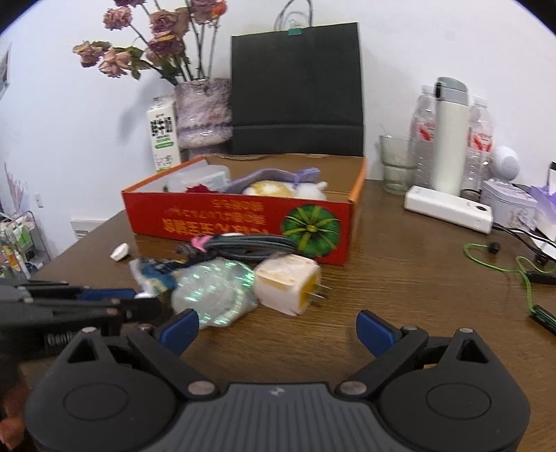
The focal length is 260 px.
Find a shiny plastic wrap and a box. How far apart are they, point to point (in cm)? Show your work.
Shiny plastic wrap: at (217, 288), depth ≈ 18.2 cm
Box: at (182, 217), depth ≈ 30.4 cm
Offset in the image plane ≈ 10.2 cm
Depth offset = 30.4 − 18.2 = 12.2 cm
Distance = √(offset in the image plane² + depth offset²) = √(10.2² + 12.2²) = 15.9 cm
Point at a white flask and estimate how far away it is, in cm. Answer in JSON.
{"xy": [450, 93], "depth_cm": 29.2}
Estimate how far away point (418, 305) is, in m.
0.204
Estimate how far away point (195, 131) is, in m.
0.473
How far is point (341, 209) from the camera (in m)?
0.228
